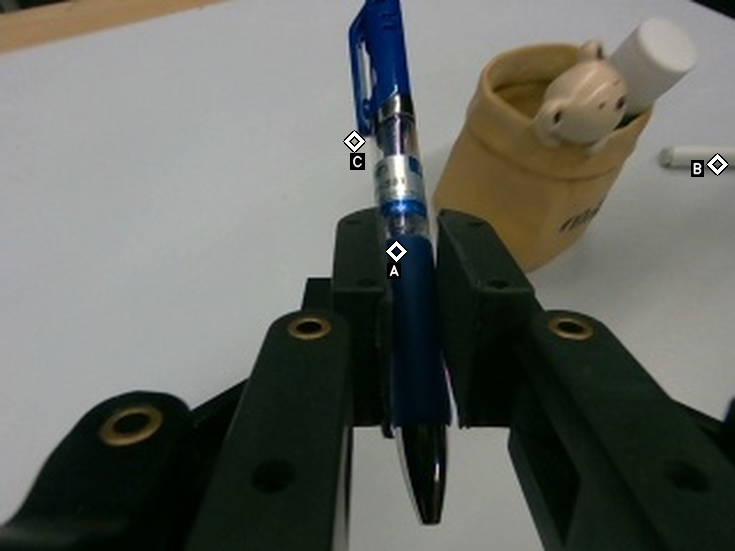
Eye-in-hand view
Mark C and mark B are 23 centimetres apart.
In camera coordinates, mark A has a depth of 10 centimetres.
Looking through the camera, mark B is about 30 centimetres away.
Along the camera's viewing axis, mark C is 30 centimetres out.
